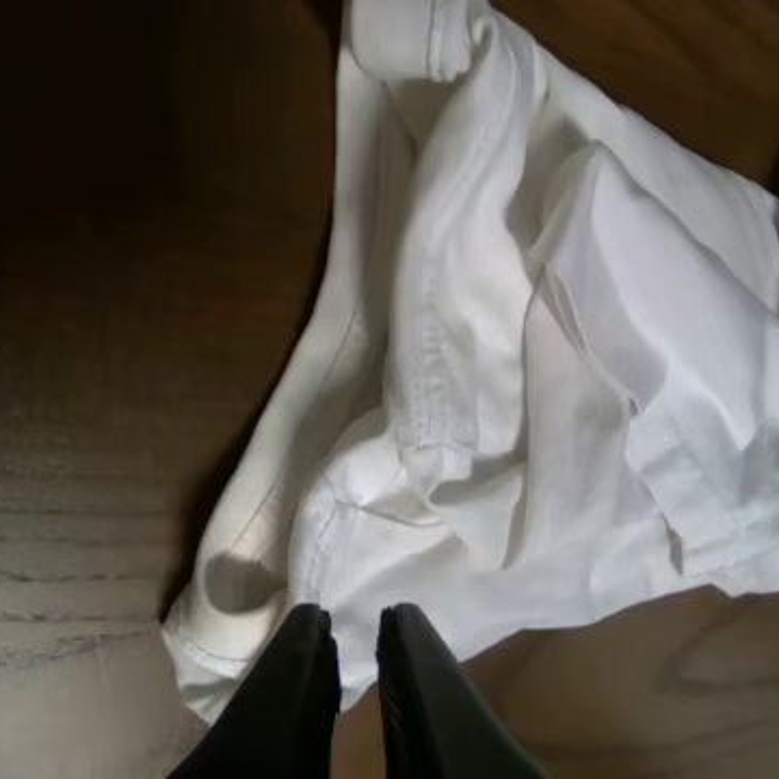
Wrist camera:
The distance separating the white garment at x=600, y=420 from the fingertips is 12.3 cm.
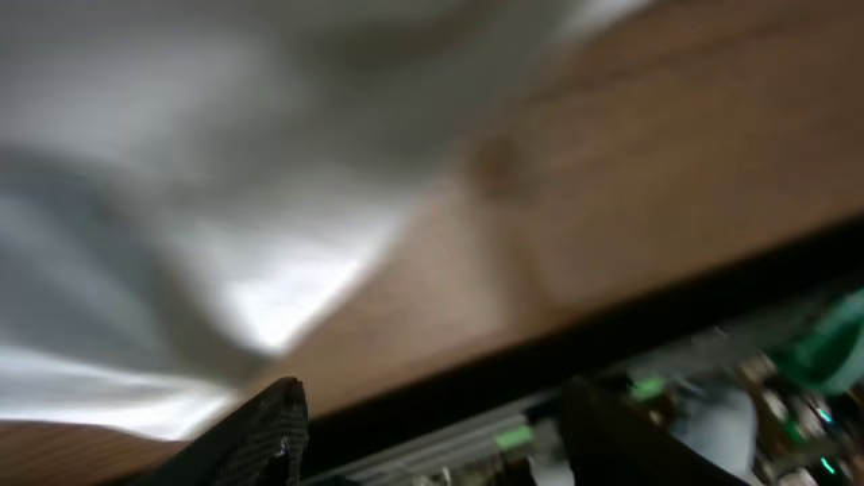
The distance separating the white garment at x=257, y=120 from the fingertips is 6.5 cm.
